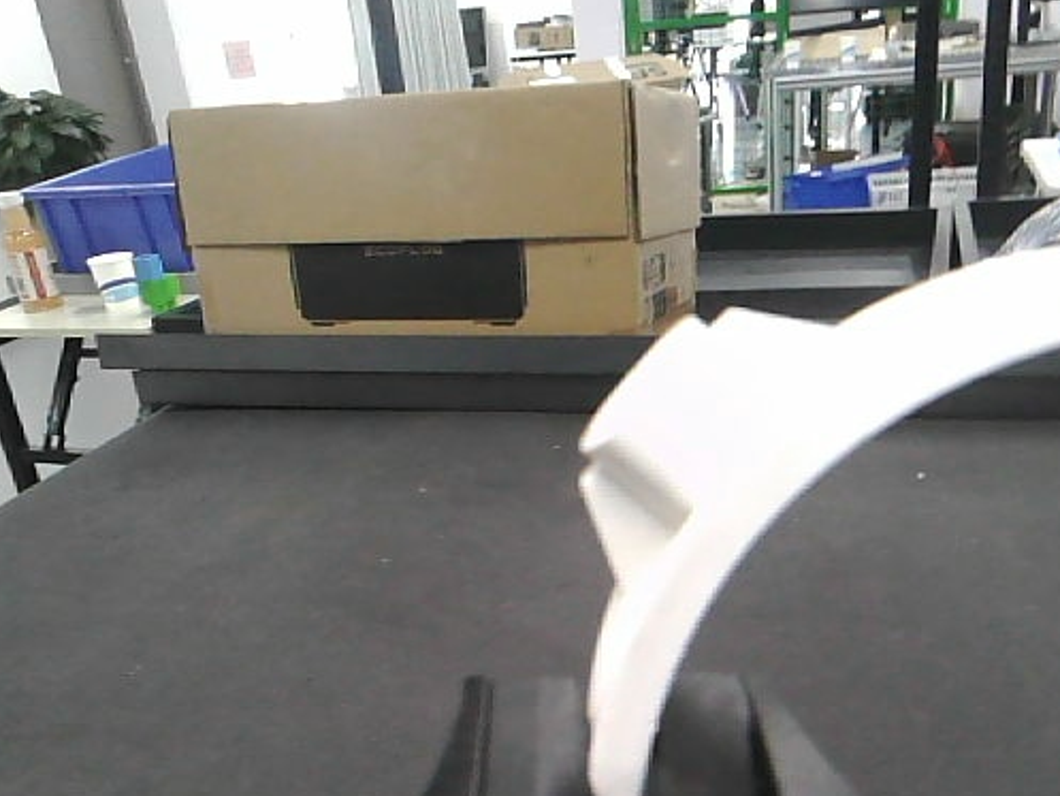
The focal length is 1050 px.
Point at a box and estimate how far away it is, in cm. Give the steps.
Pixel: (498, 212)
Edge pixels: (188, 228), (697, 203)
Apparent span = sqrt((697 - 188)**2 + (228 - 203)**2) = 510 px
Physical span ~ 49.9 cm
Distance = focal length * physical span / apparent span = 1050 * 49.9 / 510 = 102.7 cm
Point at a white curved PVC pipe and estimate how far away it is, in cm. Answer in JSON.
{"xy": [749, 404], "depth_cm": 9.8}
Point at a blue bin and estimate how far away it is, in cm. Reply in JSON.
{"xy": [118, 203], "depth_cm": 164.3}
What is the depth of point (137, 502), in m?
0.904
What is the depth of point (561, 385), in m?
0.976
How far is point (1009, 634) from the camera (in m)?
0.612
